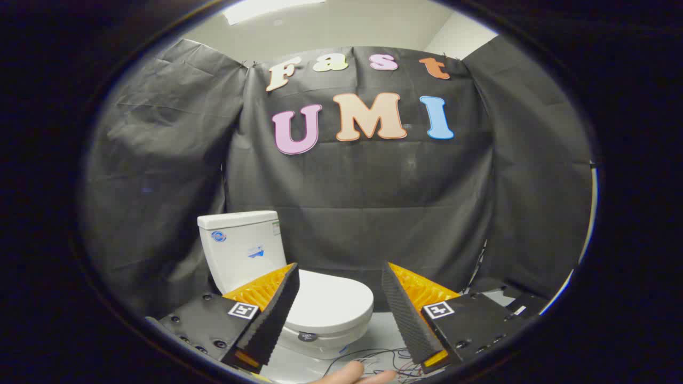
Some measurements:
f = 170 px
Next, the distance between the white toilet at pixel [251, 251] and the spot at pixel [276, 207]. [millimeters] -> 371 mm
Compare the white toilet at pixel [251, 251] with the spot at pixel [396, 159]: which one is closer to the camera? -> the white toilet at pixel [251, 251]
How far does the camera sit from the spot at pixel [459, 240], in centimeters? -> 74.1 cm
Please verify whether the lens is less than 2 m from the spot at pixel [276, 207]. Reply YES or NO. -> YES
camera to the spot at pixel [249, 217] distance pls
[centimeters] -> 57.2 cm
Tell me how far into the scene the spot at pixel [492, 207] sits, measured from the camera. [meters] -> 0.719 m
